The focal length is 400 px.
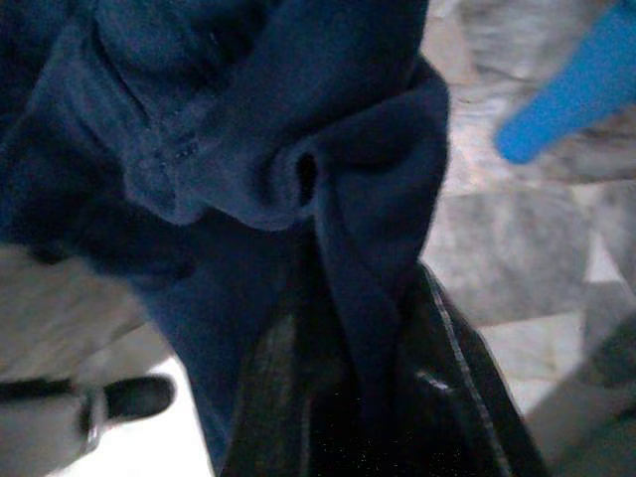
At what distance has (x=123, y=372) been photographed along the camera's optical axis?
2.260 ft

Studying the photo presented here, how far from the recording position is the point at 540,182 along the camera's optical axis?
974 mm

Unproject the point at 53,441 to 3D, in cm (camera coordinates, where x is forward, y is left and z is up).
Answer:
(36.5, 24.0, -18.7)

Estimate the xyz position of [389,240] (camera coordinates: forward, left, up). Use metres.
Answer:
(0.064, -0.011, -0.001)

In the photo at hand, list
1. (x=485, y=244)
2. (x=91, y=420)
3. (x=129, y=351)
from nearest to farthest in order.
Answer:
1. (x=91, y=420)
2. (x=129, y=351)
3. (x=485, y=244)

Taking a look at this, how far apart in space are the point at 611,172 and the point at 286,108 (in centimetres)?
122.5

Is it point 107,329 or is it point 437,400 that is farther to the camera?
point 107,329

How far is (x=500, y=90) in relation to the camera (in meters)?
1.02

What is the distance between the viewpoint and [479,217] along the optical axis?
3.007 ft

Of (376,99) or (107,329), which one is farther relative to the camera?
(107,329)

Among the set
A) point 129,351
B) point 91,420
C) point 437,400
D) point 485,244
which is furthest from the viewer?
point 485,244

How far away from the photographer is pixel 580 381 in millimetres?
866

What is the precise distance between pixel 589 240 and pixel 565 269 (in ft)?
0.35

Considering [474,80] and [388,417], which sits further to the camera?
[474,80]

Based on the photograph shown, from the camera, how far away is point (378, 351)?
0.06 meters

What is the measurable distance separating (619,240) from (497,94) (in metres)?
0.46

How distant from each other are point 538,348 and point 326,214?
962 mm

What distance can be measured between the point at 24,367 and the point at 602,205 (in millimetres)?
1266

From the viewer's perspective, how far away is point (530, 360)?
854 mm

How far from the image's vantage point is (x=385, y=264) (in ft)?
0.21

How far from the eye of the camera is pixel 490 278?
881 mm

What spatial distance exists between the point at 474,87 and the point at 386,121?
1078 millimetres

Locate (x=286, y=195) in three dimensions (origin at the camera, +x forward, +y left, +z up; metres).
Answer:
(0.071, 0.006, 0.007)
